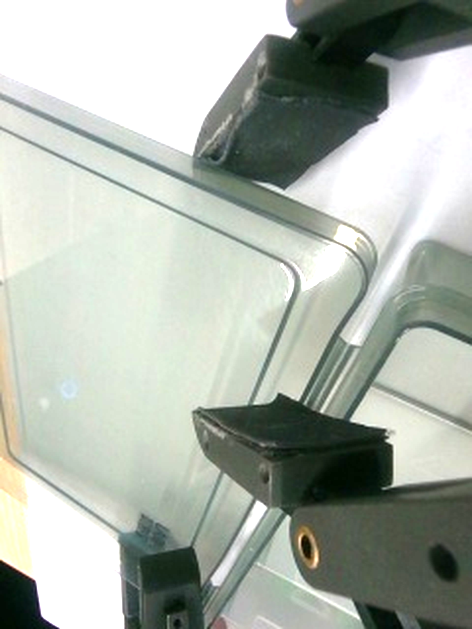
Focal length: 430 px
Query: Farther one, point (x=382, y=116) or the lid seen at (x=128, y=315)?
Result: the lid seen at (x=128, y=315)
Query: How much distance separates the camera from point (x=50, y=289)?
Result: 16 cm
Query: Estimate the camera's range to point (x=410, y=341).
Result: 12 cm
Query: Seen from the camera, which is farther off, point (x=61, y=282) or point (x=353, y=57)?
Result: point (x=61, y=282)
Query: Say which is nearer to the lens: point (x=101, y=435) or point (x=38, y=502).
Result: point (x=101, y=435)
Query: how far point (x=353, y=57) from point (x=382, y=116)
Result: 3 cm
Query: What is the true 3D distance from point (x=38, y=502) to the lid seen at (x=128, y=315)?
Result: 19 cm
